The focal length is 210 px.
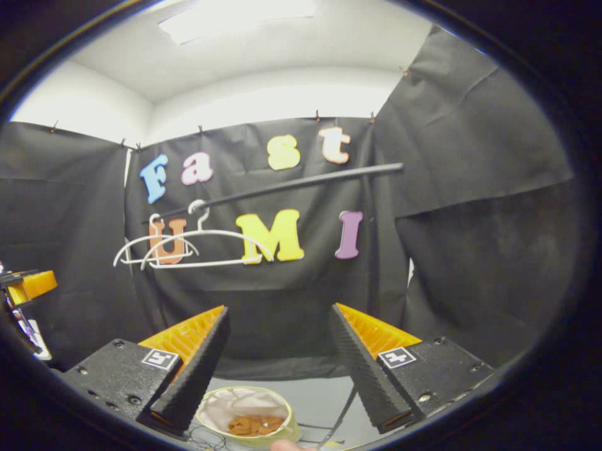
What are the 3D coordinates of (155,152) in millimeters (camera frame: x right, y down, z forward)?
(-990, -597, 1036)

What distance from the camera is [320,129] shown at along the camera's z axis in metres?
1.17

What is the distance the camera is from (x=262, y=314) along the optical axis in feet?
3.35

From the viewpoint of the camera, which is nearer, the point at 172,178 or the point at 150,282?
the point at 150,282

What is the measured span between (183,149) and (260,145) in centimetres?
53.0

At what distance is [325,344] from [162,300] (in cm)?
110.0

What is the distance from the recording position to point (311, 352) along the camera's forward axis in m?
1.15

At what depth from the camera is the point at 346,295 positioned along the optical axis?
108.6 cm

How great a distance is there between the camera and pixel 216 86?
1.46 m

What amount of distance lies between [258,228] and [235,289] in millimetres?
404

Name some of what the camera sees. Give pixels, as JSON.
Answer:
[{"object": "orange-brown garment", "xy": [251, 425]}, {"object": "white-lined laundry hamper", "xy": [290, 424]}, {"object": "black rail", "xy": [313, 178]}]

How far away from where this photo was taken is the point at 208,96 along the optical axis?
1437mm

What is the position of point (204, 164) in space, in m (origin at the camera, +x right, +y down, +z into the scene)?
(-0.589, -0.438, 1.081)

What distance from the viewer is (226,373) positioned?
0.97 metres

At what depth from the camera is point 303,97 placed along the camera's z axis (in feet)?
4.77

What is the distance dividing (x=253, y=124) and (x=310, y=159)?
1.547ft

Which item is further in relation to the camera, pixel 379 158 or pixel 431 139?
pixel 379 158

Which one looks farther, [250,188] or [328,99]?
[328,99]
